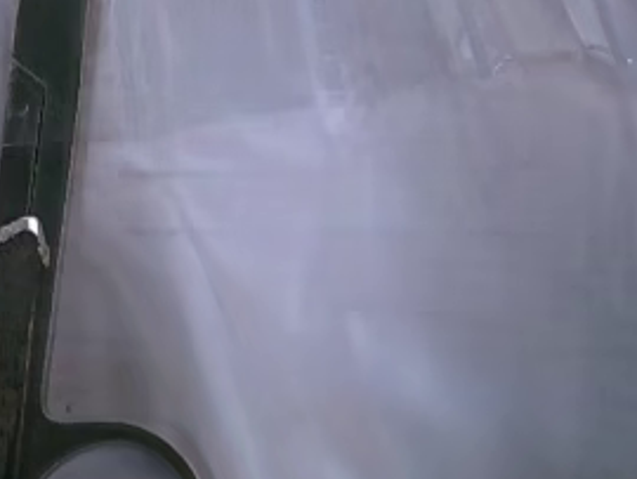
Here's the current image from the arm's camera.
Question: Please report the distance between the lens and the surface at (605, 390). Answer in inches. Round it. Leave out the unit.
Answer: 4

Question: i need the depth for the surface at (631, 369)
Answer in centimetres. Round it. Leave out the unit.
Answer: 11

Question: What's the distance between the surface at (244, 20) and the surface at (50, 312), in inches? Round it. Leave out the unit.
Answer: 2

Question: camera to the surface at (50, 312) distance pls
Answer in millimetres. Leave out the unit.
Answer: 105

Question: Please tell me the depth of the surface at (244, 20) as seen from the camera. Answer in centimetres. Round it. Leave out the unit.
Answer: 13

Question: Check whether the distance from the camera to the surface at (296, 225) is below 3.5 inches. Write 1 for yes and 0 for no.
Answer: 0

